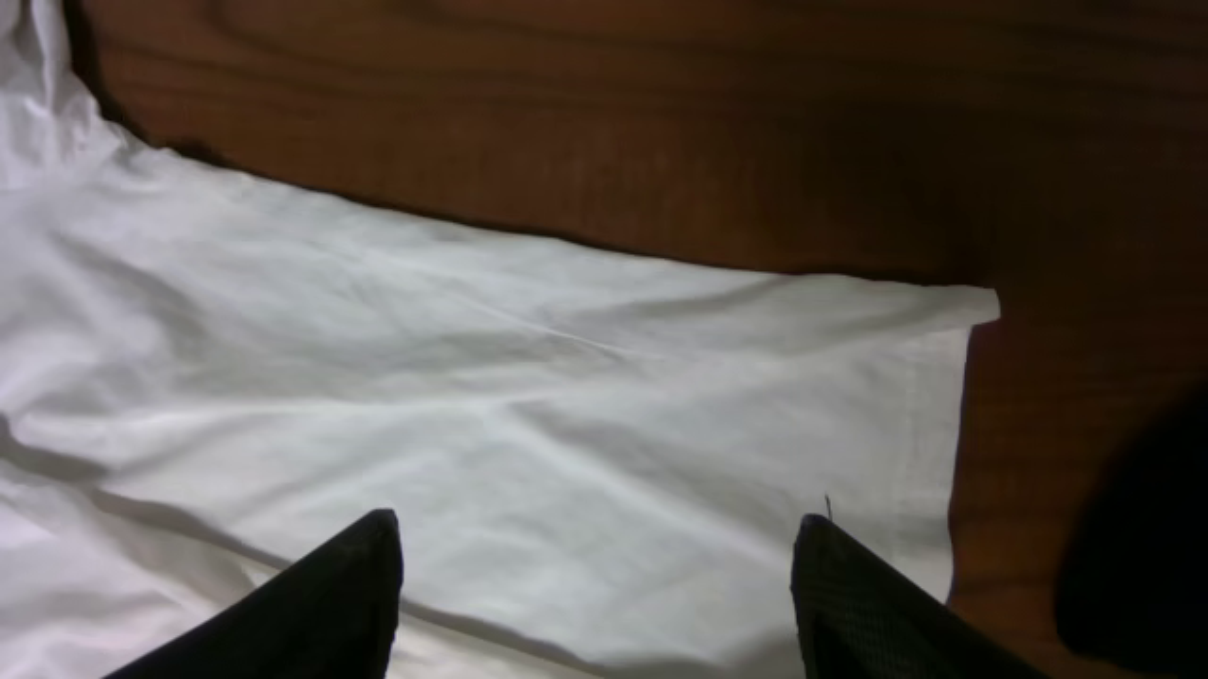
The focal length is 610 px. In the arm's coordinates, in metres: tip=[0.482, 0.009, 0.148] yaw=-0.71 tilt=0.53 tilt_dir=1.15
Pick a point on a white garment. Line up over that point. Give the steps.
White garment: pixel (295, 359)
Going straight down, the gripper lands at: (664, 452)
Offset right in the image: about -0.167 m
Offset up in the image: about 0.038 m
Image right, in the arm's axes = (cos(yaw), sin(yaw)) = (cos(-0.71), sin(-0.71)) = (0.758, -0.652)
Image up, in the arm's axes = (-sin(yaw), cos(yaw)) = (0.652, 0.758)
Move = offset right * image right + offset up * image up = -0.167 * (0.758, -0.652) + 0.038 * (0.652, 0.758) = (-0.102, 0.138) m
New position = tip + move = (0.482, 0.009) + (-0.102, 0.138) = (0.380, 0.147) m
Length of the move = sqrt((-0.102)^2 + 0.138^2) = 0.172 m
Lined up already (within 0.02 m)? 0.172 >= 0.02, so no
